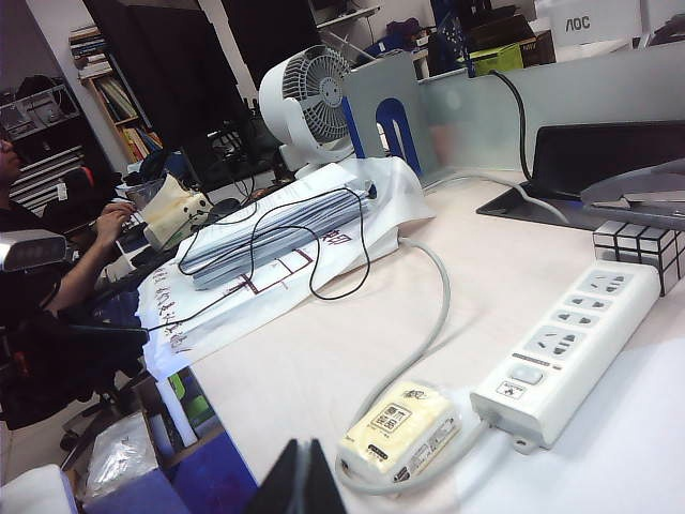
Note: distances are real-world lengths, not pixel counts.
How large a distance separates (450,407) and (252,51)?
63.76 inches

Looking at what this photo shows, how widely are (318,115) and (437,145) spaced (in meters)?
0.270

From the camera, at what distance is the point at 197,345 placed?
0.658 m

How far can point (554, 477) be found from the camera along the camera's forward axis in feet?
1.011

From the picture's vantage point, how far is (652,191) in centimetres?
41.1

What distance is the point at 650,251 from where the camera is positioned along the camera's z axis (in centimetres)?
41.2

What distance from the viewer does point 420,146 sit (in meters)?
0.960

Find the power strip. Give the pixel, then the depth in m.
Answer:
(569, 351), 0.350 m

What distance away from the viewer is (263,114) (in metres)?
1.118

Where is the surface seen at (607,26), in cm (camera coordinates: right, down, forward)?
(40.9, -36.3, 77.2)

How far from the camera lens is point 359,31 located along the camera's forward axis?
4688 mm

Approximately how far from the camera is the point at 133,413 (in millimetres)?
1427

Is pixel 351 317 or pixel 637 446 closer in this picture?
pixel 637 446

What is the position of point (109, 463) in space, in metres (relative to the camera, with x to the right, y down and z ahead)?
(-0.607, 0.527, 1.243)

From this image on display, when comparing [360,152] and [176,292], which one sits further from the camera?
[360,152]

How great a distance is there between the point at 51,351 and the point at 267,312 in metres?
0.302

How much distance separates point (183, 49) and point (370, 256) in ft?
3.514

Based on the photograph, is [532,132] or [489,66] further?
[489,66]
